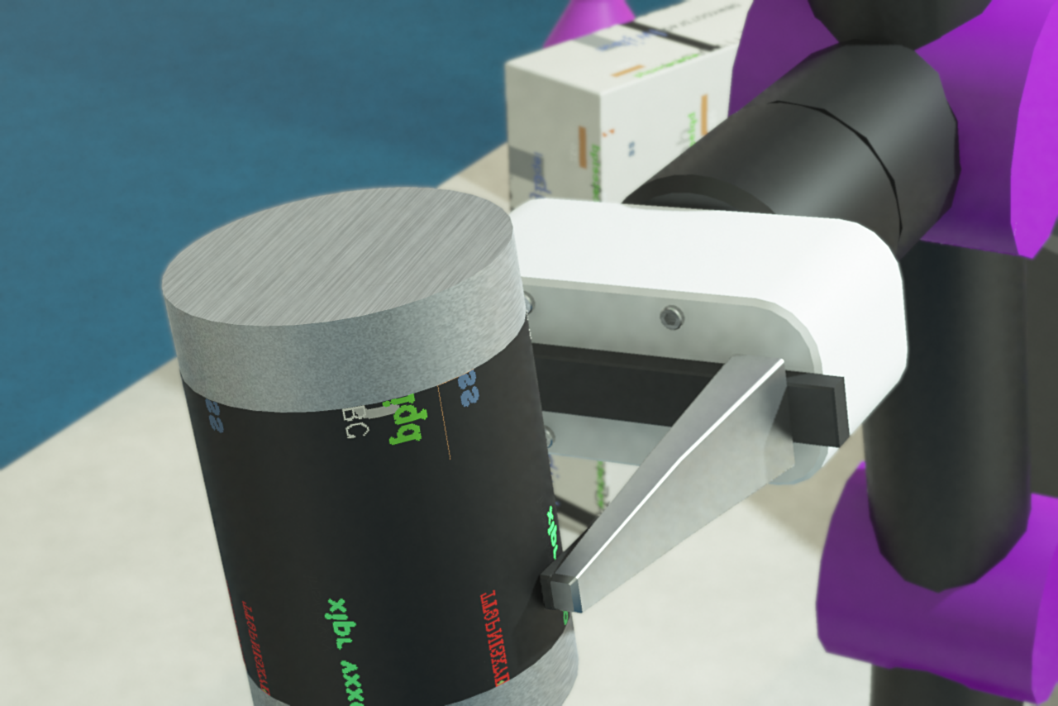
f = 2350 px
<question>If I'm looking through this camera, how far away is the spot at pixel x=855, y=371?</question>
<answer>18.2 inches</answer>
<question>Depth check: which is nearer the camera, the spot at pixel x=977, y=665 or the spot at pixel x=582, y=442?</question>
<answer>the spot at pixel x=582, y=442</answer>
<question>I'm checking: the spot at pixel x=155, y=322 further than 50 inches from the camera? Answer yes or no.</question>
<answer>yes</answer>
